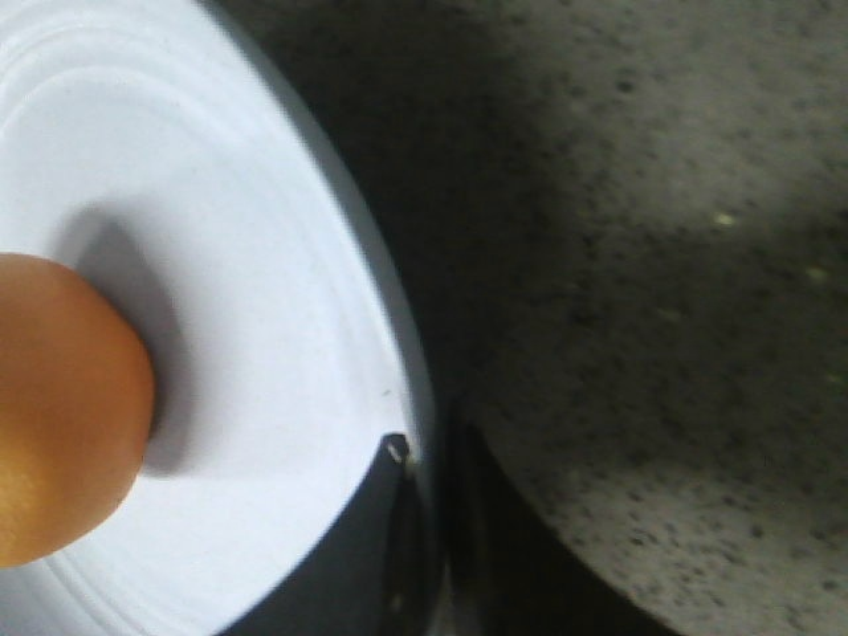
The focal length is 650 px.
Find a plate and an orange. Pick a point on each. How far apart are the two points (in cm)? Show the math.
Plate: pixel (166, 166), depth ≈ 15.2 cm
Orange: pixel (74, 365), depth ≈ 14.8 cm
Offset in the image plane ≈ 4.9 cm
Depth offset = 15.2 - 14.8 = 0.4 cm
Straight-line distance = √(offset in the image plane² + depth offset²) = √(4.9² + 0.4²) = 4.9 cm
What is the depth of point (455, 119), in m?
0.15
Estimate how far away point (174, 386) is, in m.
0.17
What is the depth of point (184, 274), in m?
0.16
